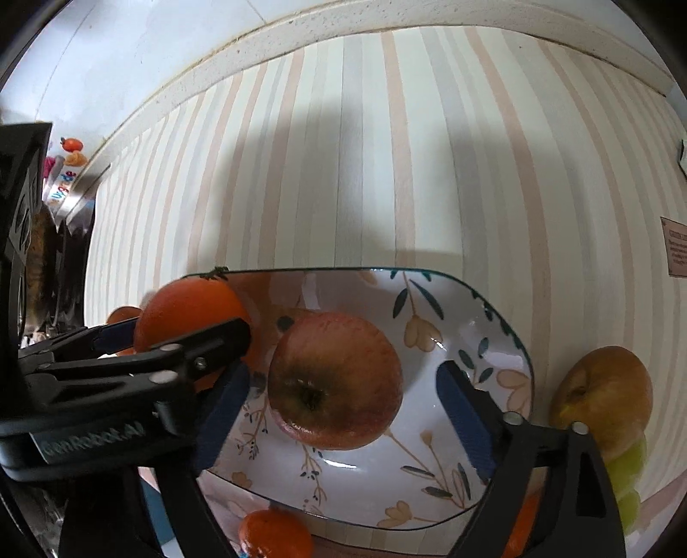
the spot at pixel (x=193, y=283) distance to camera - 12.8 centimeters.
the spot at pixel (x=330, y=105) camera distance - 17.4 centimeters.
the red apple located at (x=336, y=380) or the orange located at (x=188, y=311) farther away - The orange.
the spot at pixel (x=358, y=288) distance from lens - 13.3 centimeters.
